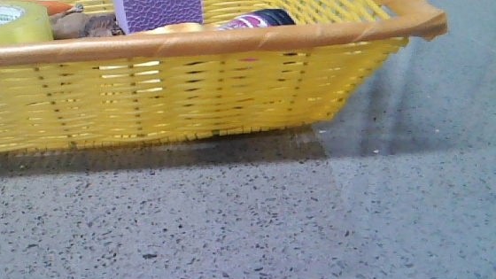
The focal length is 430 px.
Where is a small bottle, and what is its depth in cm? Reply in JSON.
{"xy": [267, 17], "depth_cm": 26.5}
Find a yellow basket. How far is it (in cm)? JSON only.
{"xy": [168, 87], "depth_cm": 21.0}
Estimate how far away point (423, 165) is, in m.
0.241
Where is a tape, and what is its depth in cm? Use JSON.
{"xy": [9, 26], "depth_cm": 27.9}
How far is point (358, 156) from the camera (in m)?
0.251
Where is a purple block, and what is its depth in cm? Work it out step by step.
Position in the image: (136, 14)
Opposite edges: (117, 16), (202, 16)
Size in the image = 202 - 117 = 85 px
Actual size ≈ 6.5 cm
Depth = focal length * actual size / size in the image = 430 * 6.5 / 85 = 32.9 cm
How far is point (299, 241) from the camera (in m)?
0.196
